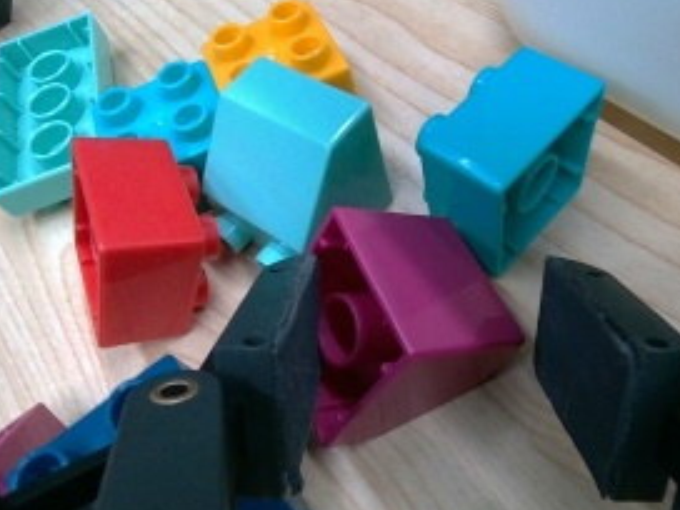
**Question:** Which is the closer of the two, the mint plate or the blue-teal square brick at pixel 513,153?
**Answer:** Of the mint plate and the blue-teal square brick at pixel 513,153, nearest the camera position is the blue-teal square brick.

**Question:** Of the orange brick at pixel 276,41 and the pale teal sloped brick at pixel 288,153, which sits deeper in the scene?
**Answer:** Out of the orange brick at pixel 276,41 and the pale teal sloped brick at pixel 288,153, the one further from the camera is the orange brick.

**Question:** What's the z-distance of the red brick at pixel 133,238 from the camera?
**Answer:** The red brick at pixel 133,238 appears at a camera distance of 9.7 centimetres.

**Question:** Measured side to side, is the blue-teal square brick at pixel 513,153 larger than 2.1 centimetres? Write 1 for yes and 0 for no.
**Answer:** 1

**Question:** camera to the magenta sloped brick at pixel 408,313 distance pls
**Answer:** The camera is separated from the magenta sloped brick at pixel 408,313 by 8.0 centimetres.

